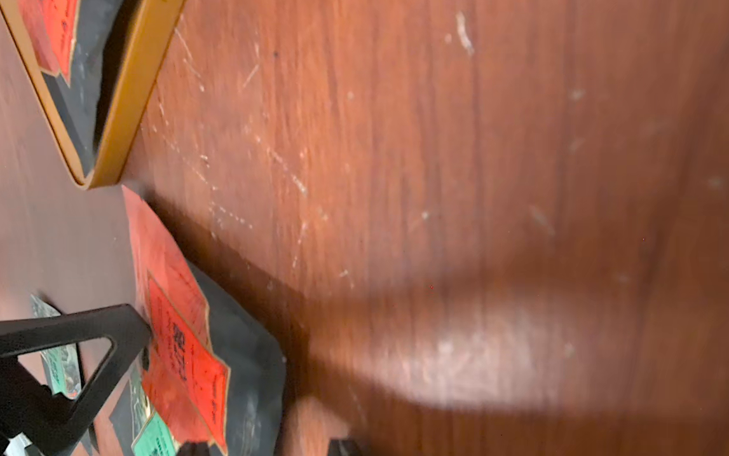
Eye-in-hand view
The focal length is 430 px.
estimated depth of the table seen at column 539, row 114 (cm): 6.3
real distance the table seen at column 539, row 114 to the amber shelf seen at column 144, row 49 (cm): 9.2
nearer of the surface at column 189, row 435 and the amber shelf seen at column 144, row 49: amber shelf seen at column 144, row 49
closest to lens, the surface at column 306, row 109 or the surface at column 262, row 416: surface at column 306, row 109
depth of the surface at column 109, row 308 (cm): 14.7
